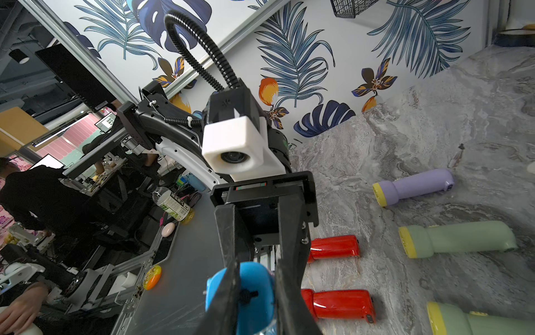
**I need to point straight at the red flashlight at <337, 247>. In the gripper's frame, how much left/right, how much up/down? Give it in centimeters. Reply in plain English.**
The in-plane displacement from the gripper axis to the red flashlight at <337, 247> amounts to 14.4 centimeters right and 19.8 centimeters down.

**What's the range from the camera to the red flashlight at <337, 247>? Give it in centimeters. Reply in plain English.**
The estimated depth of the red flashlight at <337, 247> from the camera is 34.9 centimeters.

